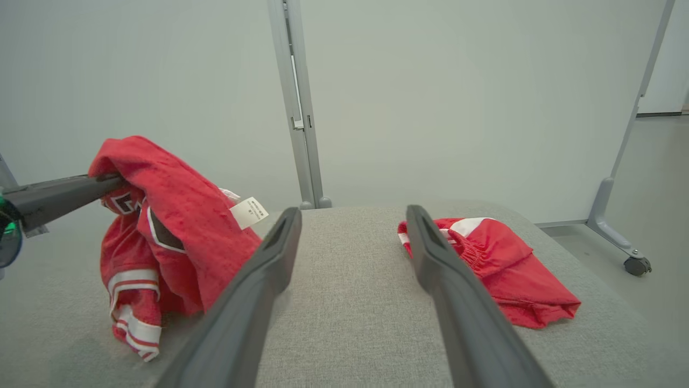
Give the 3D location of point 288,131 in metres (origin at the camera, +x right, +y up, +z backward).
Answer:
(-0.155, 0.171, -0.739)

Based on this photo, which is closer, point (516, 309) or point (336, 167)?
point (516, 309)

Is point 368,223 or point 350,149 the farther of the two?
point 350,149

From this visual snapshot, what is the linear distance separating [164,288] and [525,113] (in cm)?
89.1

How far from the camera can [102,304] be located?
31.7cm

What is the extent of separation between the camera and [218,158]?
30.19 inches

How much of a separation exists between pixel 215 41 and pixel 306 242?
0.575 meters

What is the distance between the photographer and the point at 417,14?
631mm

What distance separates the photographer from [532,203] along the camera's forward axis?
850mm

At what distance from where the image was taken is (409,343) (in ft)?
0.820

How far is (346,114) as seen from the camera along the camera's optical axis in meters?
0.730

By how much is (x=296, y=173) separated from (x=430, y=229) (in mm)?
723

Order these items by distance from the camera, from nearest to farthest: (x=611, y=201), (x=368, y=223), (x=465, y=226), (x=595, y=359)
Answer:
(x=595, y=359), (x=465, y=226), (x=368, y=223), (x=611, y=201)

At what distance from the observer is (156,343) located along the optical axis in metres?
0.233

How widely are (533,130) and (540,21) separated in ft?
0.907

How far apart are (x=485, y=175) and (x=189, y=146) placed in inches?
34.72

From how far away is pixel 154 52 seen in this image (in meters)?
0.651

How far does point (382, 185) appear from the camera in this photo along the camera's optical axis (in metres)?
0.821

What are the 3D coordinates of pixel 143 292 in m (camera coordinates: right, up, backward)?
(-0.182, -0.091, -0.235)

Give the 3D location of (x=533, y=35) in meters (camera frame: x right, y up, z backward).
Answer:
(0.480, 0.398, -0.646)

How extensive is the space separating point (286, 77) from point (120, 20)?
425 mm

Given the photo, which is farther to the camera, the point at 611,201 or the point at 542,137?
the point at 611,201

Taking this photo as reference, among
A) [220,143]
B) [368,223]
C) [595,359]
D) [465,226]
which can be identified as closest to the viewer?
[595,359]
